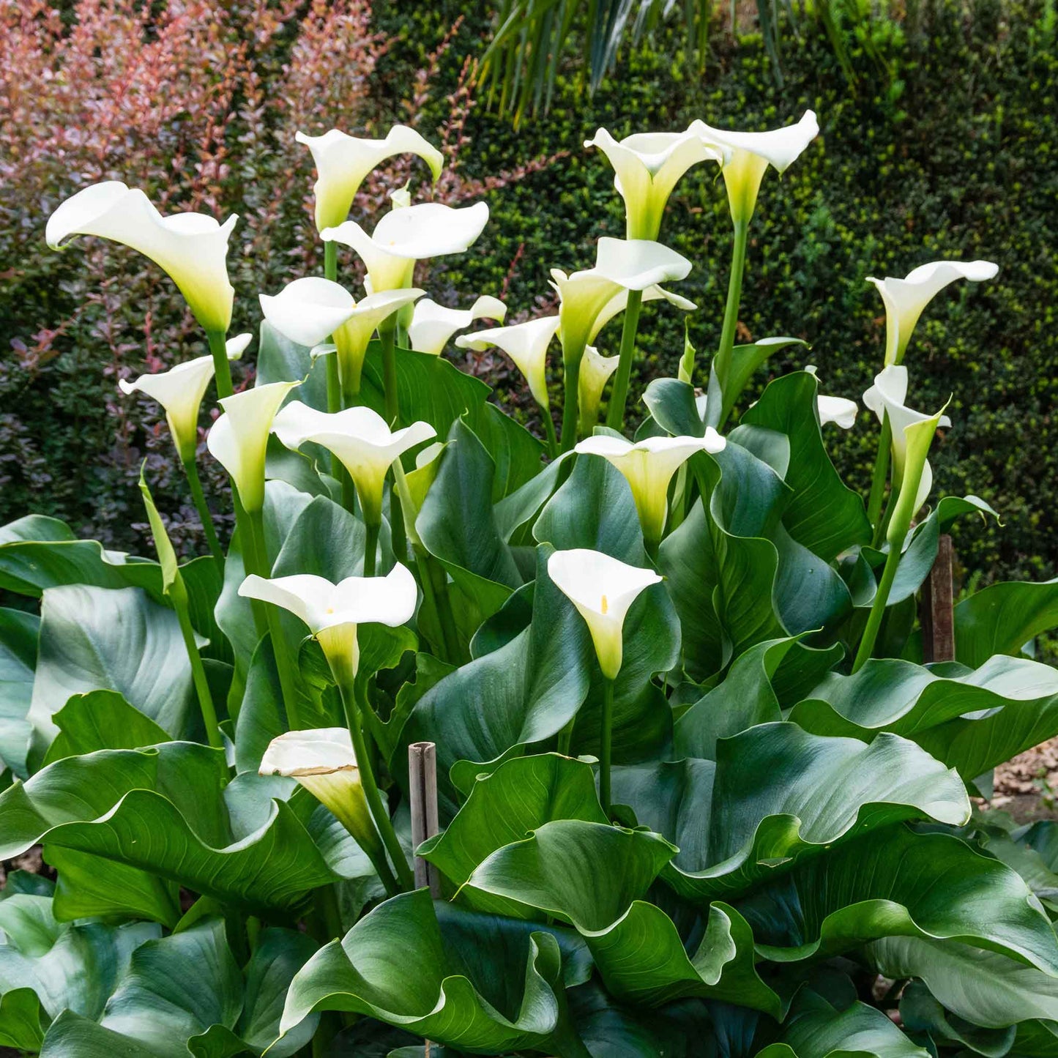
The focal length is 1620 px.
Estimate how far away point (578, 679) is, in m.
1.36
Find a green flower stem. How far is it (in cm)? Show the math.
Position in the image: (273, 619)
Opposite edges: (250, 511), (296, 729)
Apparent size = √((296 − 250)² + (729 − 511)²) = 223 px
Actual size ≈ 19.5 cm
Distance = focal length × actual size / apparent size = 1620 × 19.5 / 223 = 141.7 cm
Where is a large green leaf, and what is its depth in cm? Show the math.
Position in the image: (810, 471)
Opposite edges: (777, 380), (839, 551)
Apparent size = √((839 − 777)² + (551 − 380)²) = 182 px
Actual size ≈ 19.3 cm
Distance = focal length × actual size / apparent size = 1620 × 19.3 / 182 = 171.8 cm
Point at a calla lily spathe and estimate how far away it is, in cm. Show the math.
Position in the image: (157, 241)
Opposite edges: (72, 197), (233, 288)
Apparent size = √((233 − 72)² + (288 − 197)²) = 185 px
Actual size ≈ 15.3 cm
Distance = focal length × actual size / apparent size = 1620 × 15.3 / 185 = 134.0 cm
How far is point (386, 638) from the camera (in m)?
1.43
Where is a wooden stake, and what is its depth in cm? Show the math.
Position in the image: (423, 808)
Opposite edges: (421, 742), (430, 895)
Apparent size = √((430 − 421)² + (895 − 742)²) = 153 px
Actual size ≈ 12.2 cm
Distance = focal length × actual size / apparent size = 1620 × 12.2 / 153 = 129.2 cm
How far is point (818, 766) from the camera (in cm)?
135.6
